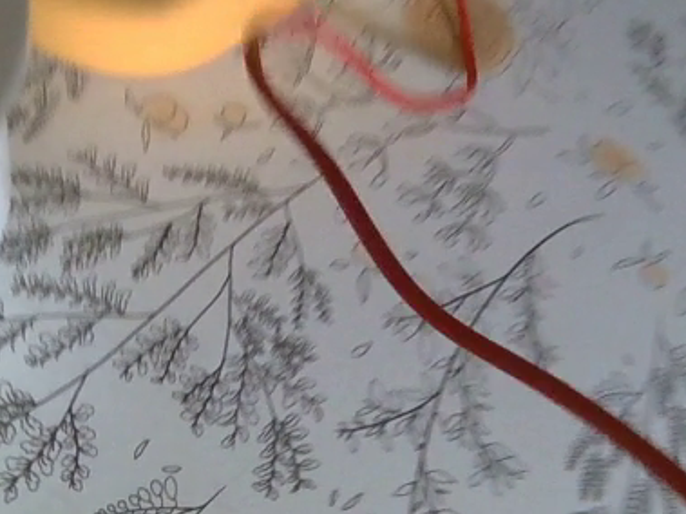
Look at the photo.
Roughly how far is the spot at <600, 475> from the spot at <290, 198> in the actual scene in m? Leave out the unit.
0.108
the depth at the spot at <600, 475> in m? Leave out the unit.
0.178
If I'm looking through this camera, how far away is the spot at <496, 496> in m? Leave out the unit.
0.168
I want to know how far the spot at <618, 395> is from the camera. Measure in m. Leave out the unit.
0.191
